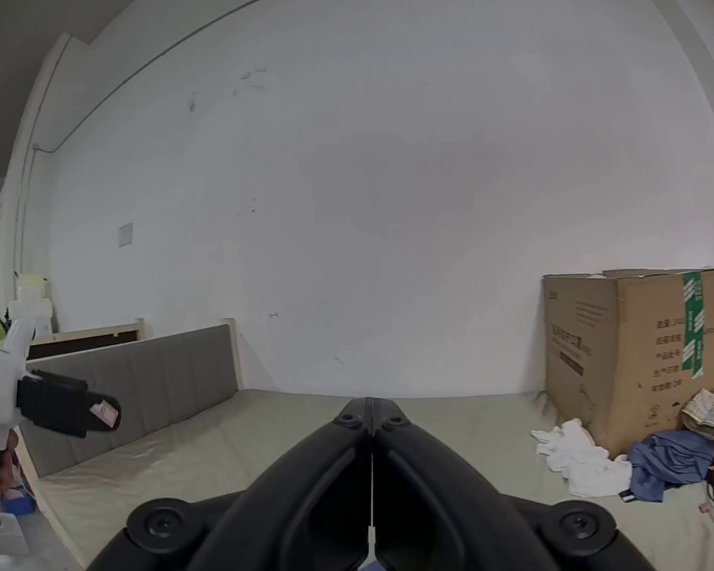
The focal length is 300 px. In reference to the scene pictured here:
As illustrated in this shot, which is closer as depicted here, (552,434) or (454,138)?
(552,434)

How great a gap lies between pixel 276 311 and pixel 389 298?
0.575m

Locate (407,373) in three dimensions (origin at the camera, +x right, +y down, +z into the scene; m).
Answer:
(0.220, 0.392, 1.285)

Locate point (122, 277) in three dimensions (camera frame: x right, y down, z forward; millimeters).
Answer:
(-1827, -55, 1893)

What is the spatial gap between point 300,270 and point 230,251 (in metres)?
0.453

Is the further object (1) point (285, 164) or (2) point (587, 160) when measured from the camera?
(1) point (285, 164)

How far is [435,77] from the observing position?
119.9 cm

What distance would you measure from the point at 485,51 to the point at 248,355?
6.602ft

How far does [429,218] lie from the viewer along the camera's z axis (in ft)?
4.069

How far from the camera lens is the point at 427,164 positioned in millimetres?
1233

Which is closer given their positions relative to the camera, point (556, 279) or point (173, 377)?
point (556, 279)

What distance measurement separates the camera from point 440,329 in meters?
1.240

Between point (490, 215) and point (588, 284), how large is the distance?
575 mm

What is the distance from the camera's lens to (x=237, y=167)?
1.533 m

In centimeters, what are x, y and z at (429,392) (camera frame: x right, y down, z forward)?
(32.0, 47.9, 125.7)

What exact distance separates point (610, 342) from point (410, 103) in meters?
1.274

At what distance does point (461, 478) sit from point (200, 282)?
72.01 inches

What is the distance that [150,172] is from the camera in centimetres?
178.4

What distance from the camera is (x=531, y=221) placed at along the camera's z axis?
110.8 cm

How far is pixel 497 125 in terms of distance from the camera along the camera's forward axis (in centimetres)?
112.8

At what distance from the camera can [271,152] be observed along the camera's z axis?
1.464 metres
